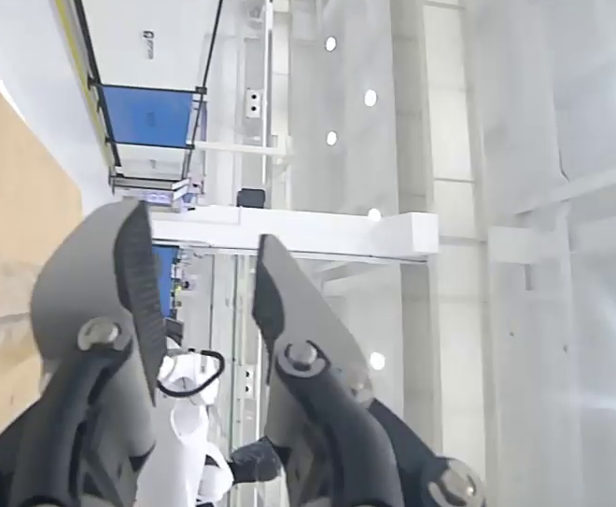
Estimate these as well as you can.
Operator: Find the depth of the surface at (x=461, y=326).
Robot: 568 centimetres.
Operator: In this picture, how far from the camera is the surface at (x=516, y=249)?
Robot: 537 centimetres.
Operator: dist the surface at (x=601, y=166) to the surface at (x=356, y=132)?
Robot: 289 centimetres.
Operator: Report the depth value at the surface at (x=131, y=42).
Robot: 333 centimetres.
